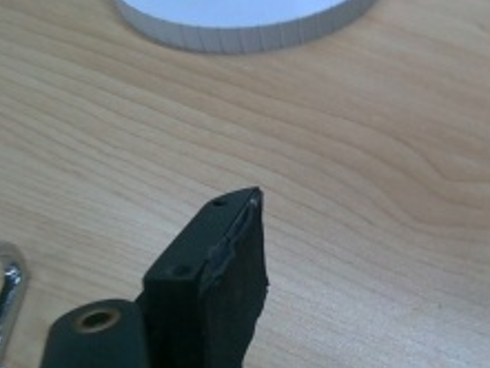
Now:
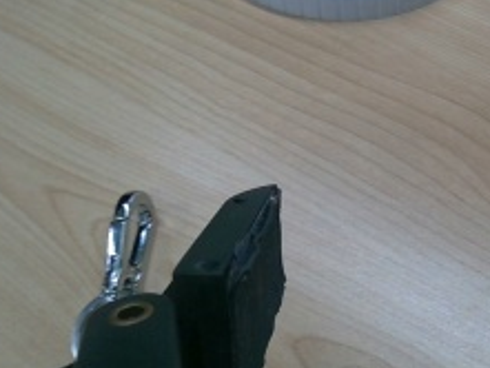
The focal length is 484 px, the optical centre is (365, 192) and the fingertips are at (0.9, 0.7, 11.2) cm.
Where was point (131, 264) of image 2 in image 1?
out of view
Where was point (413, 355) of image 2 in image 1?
out of view
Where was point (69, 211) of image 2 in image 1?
out of view
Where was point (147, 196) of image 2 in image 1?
[15, 246]
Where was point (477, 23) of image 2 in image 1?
[386, 46]
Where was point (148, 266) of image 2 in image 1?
[14, 327]
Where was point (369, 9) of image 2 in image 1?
[272, 39]
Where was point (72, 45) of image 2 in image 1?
out of view
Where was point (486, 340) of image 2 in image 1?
out of view
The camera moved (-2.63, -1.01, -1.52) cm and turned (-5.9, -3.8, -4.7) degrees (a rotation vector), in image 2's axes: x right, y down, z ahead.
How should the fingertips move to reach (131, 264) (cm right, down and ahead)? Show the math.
In image 1: out of view, so can't triangulate
Depth ≈ 18.5 cm
Right of the camera = (x - centre x) × depth / focal length = (131 - 365) × 18.5 / 484 = -8.9 cm
Down from the camera = (y - centre y) × depth / focal length = (264 - 192) × 18.5 / 484 = 2.8 cm
From the fingertips = (right, down, depth) - fingertips = (-8.9, 2.8, 18.5) - (0.9, 0.7, 11.2) = (-9.8, 2.1, 7.3) cm
Would the fingertips close on that exact spot? no
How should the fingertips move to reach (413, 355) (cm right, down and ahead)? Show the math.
In image 1: out of view, so can't triangulate
Depth ≈ 17.5 cm
Right of the camera = (x - centre x) × depth / focal length = (413 - 365) × 17.5 / 484 = 1.7 cm
Down from the camera = (y - centre y) × depth / focal length = (355 - 192) × 17.5 / 484 = 5.9 cm
From the fingertips = (right, down, depth) - fingertips = (1.7, 5.9, 17.5) - (0.9, 0.7, 11.2) = (0.8, 5.2, 6.3) cm
Would the fingertips close on that exact spot? no
